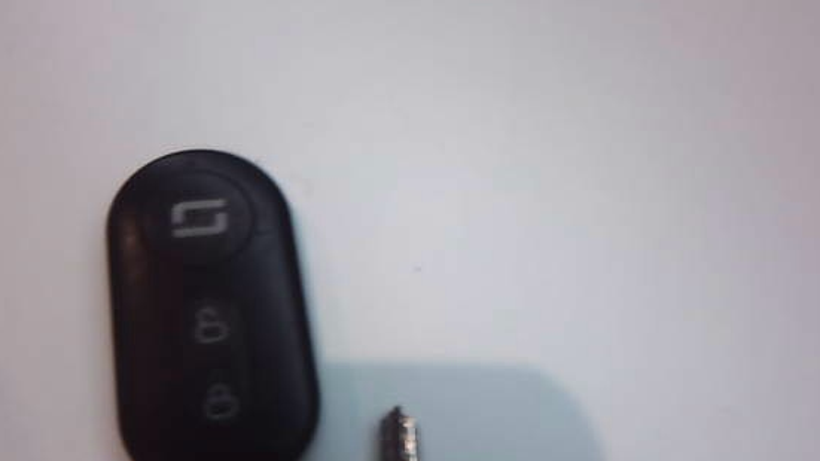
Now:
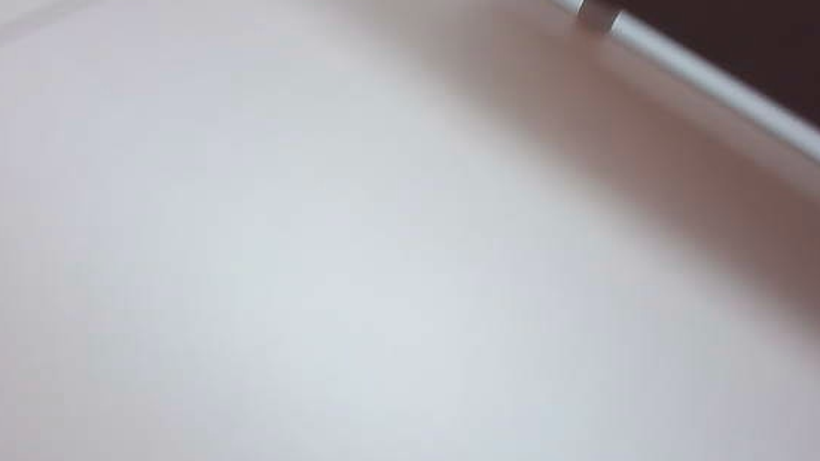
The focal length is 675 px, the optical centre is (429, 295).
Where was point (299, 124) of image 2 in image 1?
out of view
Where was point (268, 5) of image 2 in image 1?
out of view
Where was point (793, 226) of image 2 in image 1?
out of view
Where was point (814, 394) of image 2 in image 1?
out of view
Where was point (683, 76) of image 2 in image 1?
out of view
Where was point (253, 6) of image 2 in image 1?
out of view
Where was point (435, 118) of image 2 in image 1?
out of view
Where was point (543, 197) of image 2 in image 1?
out of view
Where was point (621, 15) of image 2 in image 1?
out of view
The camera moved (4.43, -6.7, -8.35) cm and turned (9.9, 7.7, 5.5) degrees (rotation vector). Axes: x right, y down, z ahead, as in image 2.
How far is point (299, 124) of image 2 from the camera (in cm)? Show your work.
Same point in image 1: out of view, so can't triangulate
Depth ≈ 34.0 cm
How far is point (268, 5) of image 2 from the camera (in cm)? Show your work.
Same point in image 1: out of view, so can't triangulate
Depth ≈ 38.7 cm
